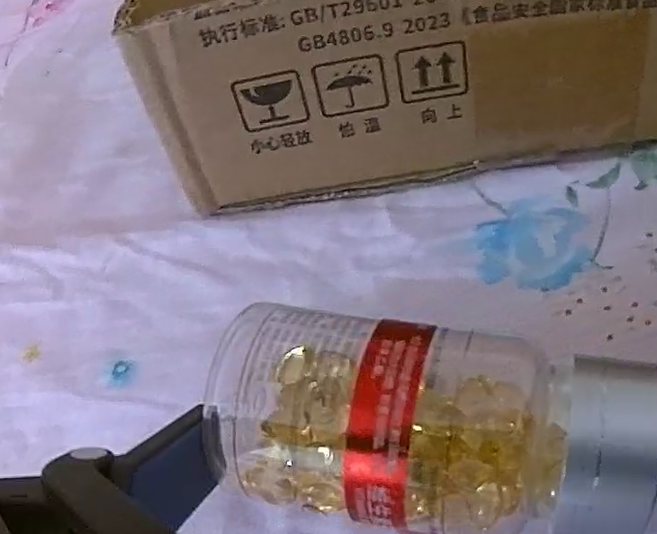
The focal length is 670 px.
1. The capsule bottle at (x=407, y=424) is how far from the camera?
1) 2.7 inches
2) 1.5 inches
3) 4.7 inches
3
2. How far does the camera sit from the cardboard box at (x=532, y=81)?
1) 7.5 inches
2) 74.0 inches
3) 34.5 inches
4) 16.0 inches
1
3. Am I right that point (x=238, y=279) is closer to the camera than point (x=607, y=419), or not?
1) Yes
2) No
2
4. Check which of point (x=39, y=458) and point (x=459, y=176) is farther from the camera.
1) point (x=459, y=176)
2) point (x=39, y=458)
1
